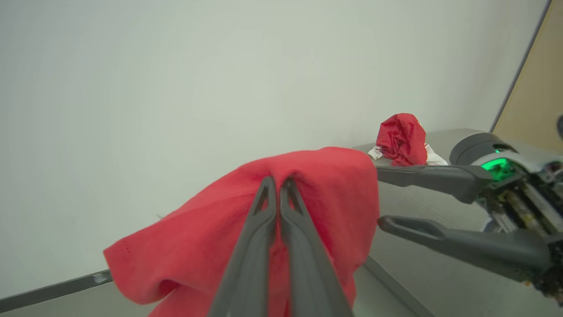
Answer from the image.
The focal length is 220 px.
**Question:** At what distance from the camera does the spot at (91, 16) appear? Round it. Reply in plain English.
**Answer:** The camera is separated from the spot at (91, 16) by 37cm.

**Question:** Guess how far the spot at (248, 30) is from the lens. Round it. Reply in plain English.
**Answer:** The estimated depth of the spot at (248, 30) from the camera is 51cm.

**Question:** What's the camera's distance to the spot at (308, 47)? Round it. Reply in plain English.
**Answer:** The camera sees the spot at (308, 47) at a depth of 60cm.

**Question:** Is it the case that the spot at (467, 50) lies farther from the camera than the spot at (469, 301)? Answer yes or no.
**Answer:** yes

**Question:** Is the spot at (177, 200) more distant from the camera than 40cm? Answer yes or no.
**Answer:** yes

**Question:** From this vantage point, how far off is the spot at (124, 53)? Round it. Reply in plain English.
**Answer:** The range from the camera to the spot at (124, 53) is 42cm.

